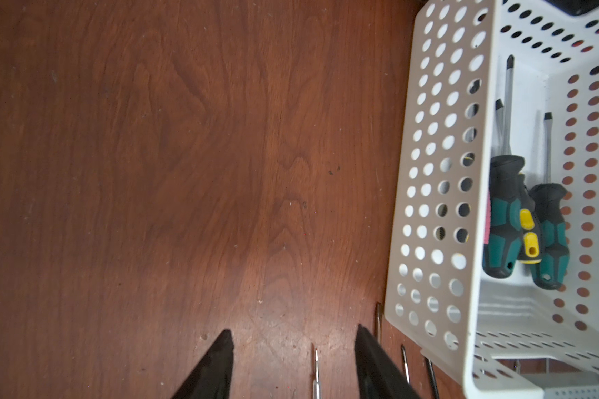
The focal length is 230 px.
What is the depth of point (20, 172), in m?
0.14
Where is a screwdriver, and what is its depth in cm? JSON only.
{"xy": [548, 272], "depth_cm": 22.8}
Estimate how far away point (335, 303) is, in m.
0.20
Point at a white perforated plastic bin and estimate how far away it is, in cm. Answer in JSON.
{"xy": [475, 318], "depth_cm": 12.7}
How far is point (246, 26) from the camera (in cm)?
18.3
